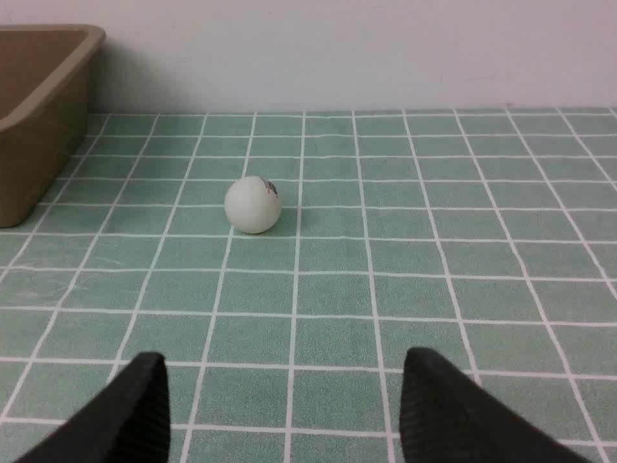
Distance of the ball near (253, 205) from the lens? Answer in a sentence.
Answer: The range from the camera to the ball near (253, 205) is 0.401 m.
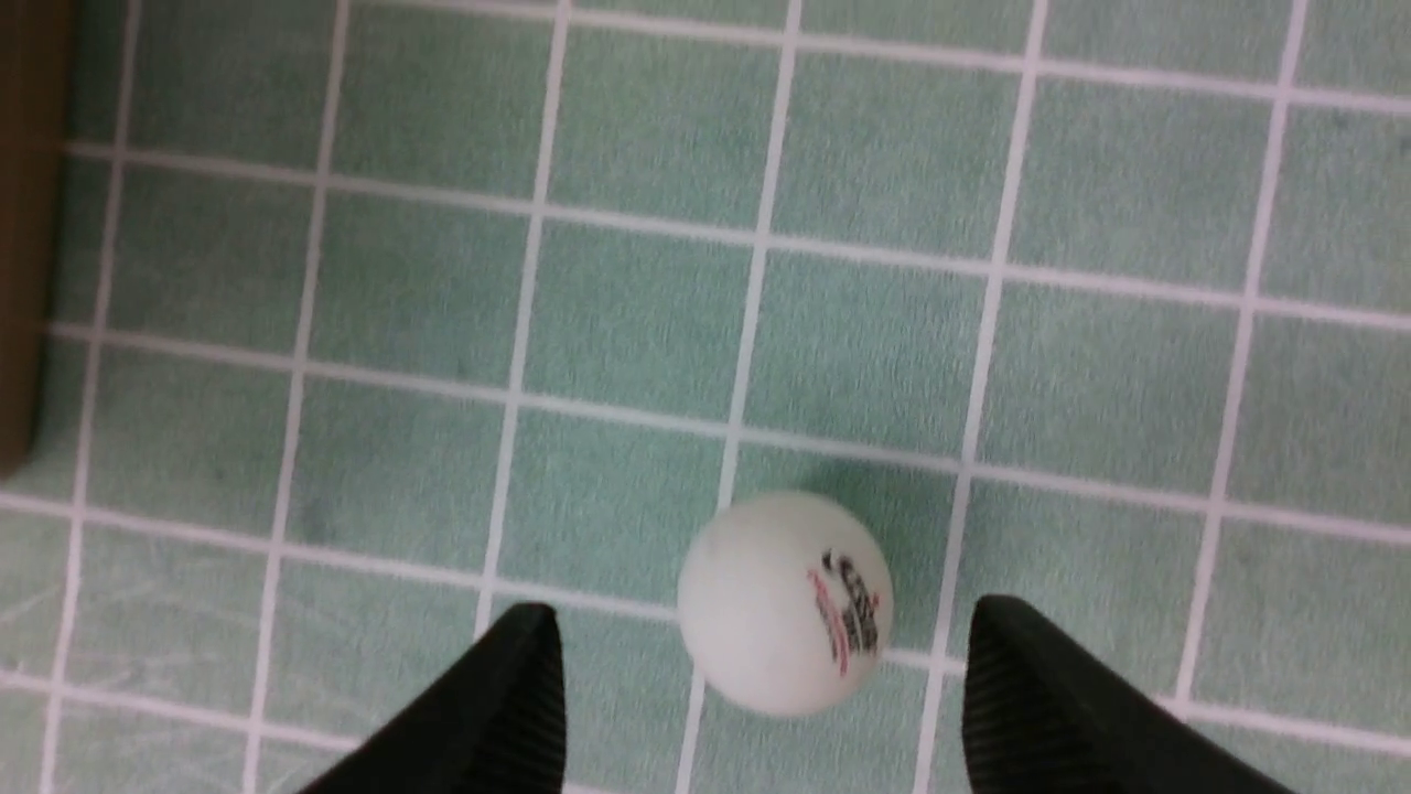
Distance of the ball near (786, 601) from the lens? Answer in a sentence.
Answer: The range from the camera to the ball near (786, 601) is 0.173 m.
